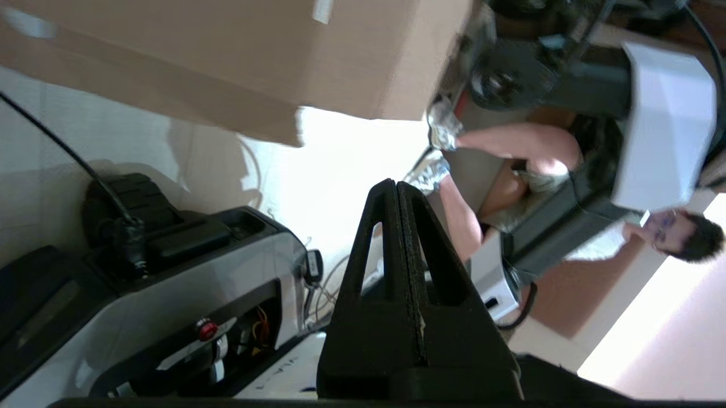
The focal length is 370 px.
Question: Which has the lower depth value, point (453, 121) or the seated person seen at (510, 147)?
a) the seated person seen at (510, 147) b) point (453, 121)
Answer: a

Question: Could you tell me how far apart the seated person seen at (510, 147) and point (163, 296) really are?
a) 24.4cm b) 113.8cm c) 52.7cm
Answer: b

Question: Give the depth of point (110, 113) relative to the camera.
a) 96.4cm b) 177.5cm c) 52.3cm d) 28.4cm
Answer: c

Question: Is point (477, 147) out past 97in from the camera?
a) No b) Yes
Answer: a

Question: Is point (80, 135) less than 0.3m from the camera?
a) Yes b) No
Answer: b

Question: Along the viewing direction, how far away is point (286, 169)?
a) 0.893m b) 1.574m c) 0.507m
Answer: a

